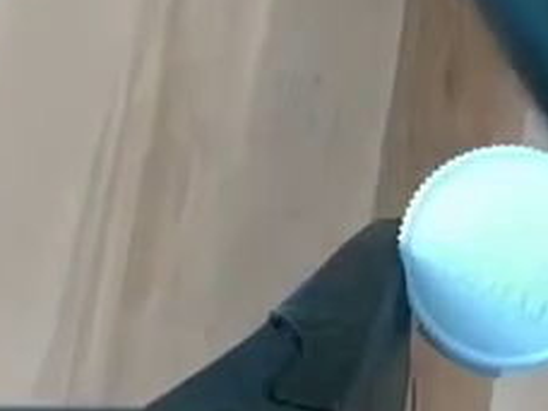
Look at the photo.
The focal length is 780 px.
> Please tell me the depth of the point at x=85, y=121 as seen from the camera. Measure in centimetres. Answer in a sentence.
That's 26.2 cm.
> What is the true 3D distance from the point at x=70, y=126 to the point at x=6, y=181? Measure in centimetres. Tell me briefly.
About 2.5 cm apart.
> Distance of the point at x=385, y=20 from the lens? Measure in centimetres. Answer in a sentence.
The depth is 25.2 cm.
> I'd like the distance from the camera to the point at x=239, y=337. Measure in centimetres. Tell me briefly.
Approximately 24.5 cm.
